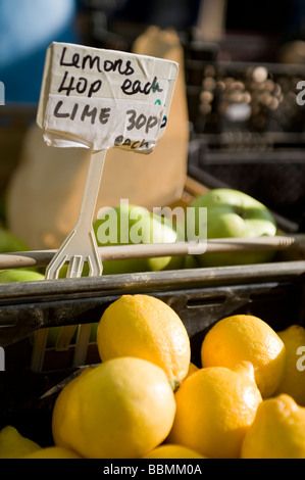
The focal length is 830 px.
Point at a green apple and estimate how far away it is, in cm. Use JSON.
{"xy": [135, 233], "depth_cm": 60.3}
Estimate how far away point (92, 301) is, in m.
0.526
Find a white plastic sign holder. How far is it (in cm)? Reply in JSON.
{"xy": [96, 125], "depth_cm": 52.3}
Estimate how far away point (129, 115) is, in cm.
53.4
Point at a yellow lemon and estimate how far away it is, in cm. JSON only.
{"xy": [114, 410], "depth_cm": 45.2}
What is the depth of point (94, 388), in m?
0.460
